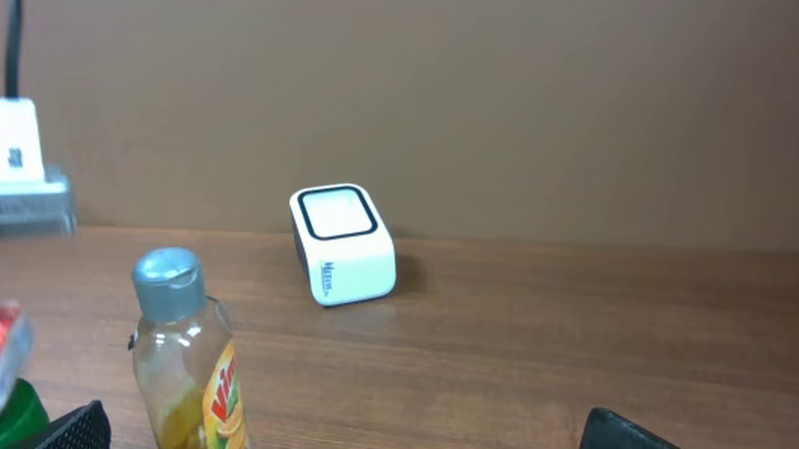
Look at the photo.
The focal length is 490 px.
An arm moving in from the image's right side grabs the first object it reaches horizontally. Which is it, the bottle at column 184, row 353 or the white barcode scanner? The white barcode scanner.
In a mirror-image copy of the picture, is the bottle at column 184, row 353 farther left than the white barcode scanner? No.
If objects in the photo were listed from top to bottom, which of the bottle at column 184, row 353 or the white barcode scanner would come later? The bottle.
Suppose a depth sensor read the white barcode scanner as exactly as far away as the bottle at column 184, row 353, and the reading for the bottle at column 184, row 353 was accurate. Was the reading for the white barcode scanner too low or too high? Too low.
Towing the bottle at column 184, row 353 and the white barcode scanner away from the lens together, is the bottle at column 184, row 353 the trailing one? Yes.
